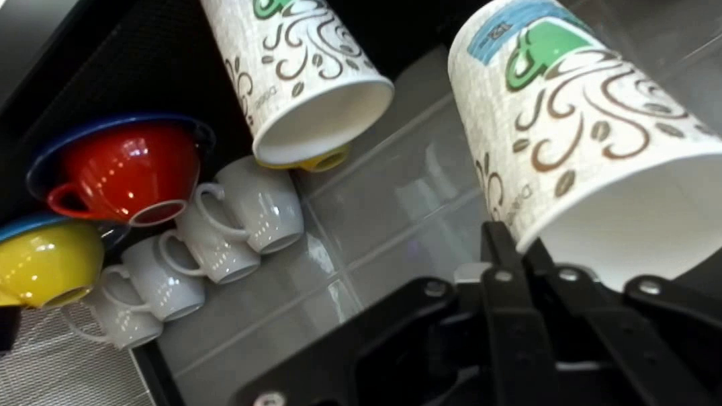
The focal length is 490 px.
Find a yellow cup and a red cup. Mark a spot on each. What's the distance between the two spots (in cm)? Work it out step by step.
Yellow cup: pixel (43, 262), depth ≈ 43.7 cm
Red cup: pixel (130, 165), depth ≈ 36.2 cm
Offset in the image plane ≈ 14.6 cm
Depth offset = 43.7 - 36.2 = 7.5 cm
Straight-line distance = sqrt(offset in the image plane^2 + depth offset^2) = sqrt(14.6^2 + 7.5^2) = 16.4 cm
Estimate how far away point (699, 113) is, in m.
0.460
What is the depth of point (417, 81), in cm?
55.1
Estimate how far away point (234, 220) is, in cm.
57.0
